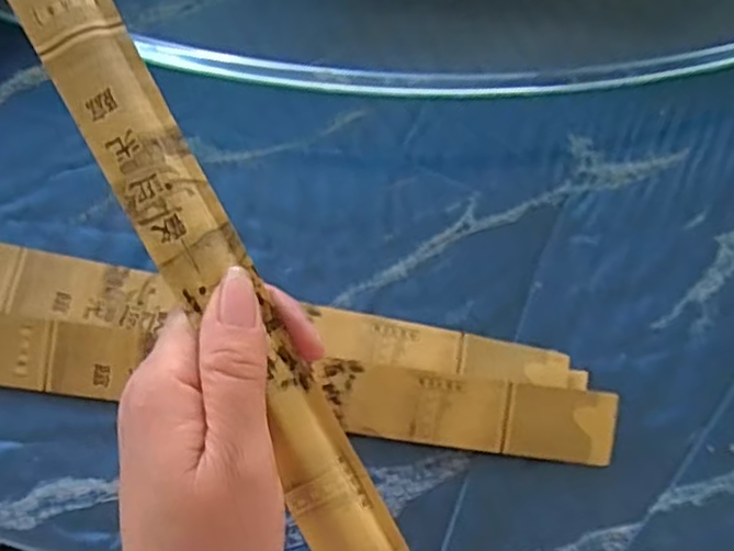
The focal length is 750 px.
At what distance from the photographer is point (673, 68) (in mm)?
360

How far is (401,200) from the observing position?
35.5cm

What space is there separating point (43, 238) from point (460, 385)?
0.632 ft

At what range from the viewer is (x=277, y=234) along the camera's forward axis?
33.8cm

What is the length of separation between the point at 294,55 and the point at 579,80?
13.4 centimetres

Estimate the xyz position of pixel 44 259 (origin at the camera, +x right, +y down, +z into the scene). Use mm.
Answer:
(-138, -7, 305)

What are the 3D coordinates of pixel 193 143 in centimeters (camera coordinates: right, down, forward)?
(-8.1, -6.1, 34.7)

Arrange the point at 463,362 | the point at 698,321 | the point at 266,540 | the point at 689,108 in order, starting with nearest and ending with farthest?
the point at 266,540
the point at 463,362
the point at 698,321
the point at 689,108

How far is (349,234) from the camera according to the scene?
13.59 inches

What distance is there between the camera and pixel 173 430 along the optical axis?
198 millimetres

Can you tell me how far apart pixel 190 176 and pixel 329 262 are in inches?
4.50

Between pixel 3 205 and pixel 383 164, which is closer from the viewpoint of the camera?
pixel 3 205

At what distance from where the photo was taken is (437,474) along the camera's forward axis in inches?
12.23

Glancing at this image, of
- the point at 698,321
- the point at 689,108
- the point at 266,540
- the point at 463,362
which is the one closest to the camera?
the point at 266,540

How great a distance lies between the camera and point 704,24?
43.0 cm

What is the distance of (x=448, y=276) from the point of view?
0.347 metres

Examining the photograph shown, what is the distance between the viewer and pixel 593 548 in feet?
1.016

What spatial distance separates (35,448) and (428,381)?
165mm

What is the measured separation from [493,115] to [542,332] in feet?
0.371

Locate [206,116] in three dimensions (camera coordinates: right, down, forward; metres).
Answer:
(-0.077, -0.074, 0.357)

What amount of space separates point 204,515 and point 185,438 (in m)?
0.022

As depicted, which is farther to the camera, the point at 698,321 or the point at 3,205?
the point at 698,321

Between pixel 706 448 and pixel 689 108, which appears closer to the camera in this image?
pixel 706 448
